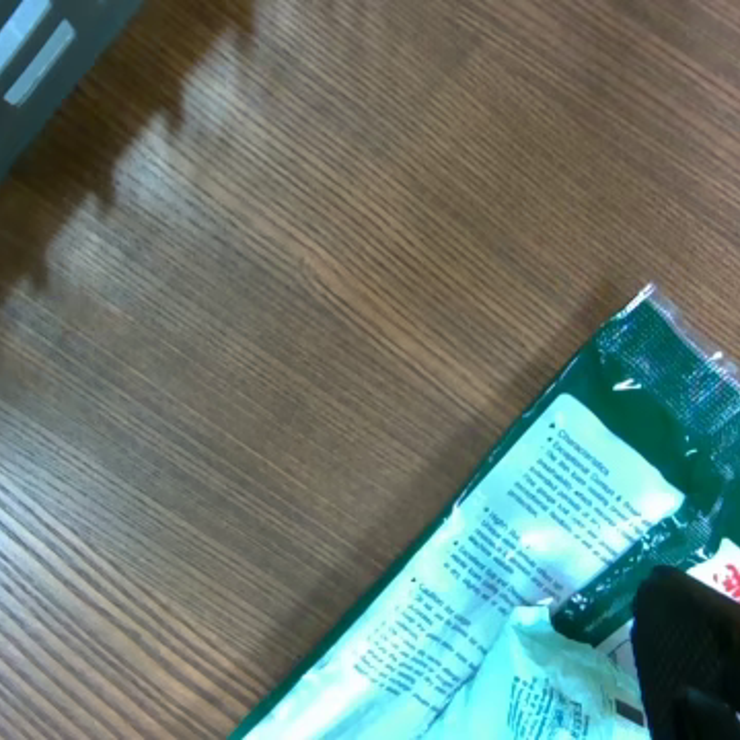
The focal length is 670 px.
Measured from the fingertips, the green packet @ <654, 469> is 17 centimeters away.
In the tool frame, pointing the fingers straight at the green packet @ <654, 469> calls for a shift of 12 centimeters right and 5 centimeters down.
